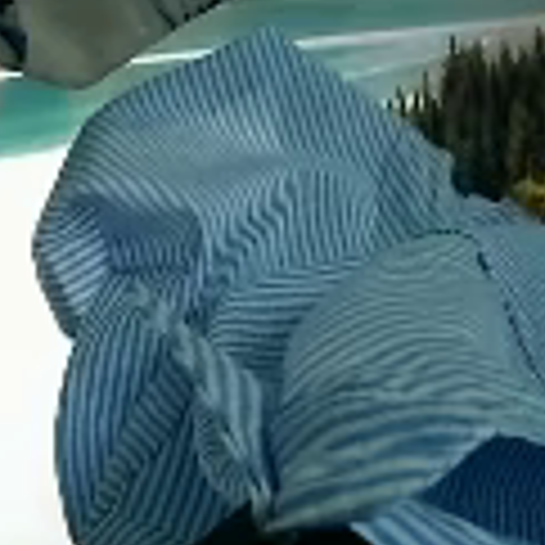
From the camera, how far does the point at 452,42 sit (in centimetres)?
48.6

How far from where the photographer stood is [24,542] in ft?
1.36

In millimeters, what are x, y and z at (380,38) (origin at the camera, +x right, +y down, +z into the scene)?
(46, -99, 472)

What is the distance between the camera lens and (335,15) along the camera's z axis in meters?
0.46

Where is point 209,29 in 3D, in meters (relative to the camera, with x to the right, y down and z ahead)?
(-0.025, -0.097, 0.442)

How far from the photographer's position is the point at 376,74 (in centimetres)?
47.1

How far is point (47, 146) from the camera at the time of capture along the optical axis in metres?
0.41

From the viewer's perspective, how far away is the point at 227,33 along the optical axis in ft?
1.46

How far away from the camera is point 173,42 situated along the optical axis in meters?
0.44

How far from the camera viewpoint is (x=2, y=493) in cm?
41.2

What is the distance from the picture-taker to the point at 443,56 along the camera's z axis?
485 millimetres
